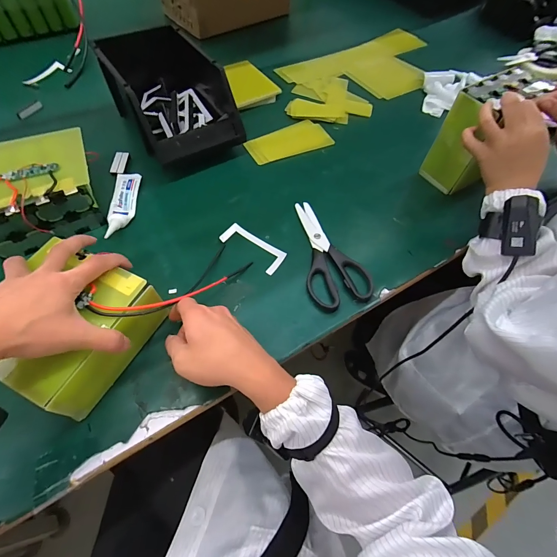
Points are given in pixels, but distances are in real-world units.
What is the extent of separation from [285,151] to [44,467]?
55.0 cm

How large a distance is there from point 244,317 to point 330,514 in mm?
237

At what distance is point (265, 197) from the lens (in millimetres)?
501

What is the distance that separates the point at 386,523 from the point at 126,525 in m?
0.340

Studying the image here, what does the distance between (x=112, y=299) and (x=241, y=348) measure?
0.486 feet

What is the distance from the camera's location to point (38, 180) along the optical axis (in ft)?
1.316

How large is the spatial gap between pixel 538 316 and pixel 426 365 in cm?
26.9

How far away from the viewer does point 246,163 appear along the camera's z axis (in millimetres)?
545

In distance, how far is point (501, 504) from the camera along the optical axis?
89.3 cm

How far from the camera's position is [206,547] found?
355 millimetres

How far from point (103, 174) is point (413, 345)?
2.082 ft

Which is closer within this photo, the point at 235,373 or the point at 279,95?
the point at 235,373

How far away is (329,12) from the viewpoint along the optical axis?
0.965 meters

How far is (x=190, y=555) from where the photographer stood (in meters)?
0.352

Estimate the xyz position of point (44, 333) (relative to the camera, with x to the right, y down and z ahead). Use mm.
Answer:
(-190, 45, 249)

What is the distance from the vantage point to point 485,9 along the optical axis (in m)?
0.815

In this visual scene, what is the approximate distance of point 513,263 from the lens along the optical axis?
1.207ft

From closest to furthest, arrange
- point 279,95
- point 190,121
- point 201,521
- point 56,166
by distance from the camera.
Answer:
point 201,521, point 56,166, point 190,121, point 279,95

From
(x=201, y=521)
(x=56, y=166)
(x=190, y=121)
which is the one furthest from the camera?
(x=190, y=121)

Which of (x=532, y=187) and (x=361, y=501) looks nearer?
(x=361, y=501)

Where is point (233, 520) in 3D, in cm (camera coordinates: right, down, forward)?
(-5.5, 29.4, 37.3)

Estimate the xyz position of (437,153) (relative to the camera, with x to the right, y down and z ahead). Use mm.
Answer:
(253, -199, 488)
